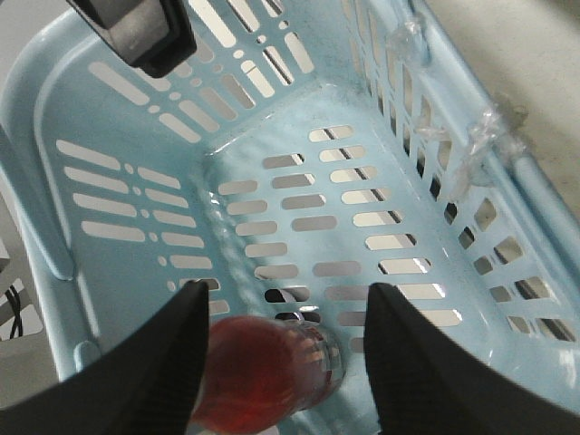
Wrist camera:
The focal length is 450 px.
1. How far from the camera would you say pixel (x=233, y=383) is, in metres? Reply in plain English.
Measured from the camera, pixel (x=233, y=383) is 0.188 metres away.
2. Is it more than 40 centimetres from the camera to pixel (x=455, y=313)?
no
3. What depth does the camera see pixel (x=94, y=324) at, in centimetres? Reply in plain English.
In this image, the depth of pixel (x=94, y=324) is roughly 20.5 centimetres.
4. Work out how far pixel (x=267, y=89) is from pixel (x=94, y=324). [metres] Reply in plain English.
In the real scene, pixel (x=267, y=89) and pixel (x=94, y=324) are separated by 0.213 metres, point to point.
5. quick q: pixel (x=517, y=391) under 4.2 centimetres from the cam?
no
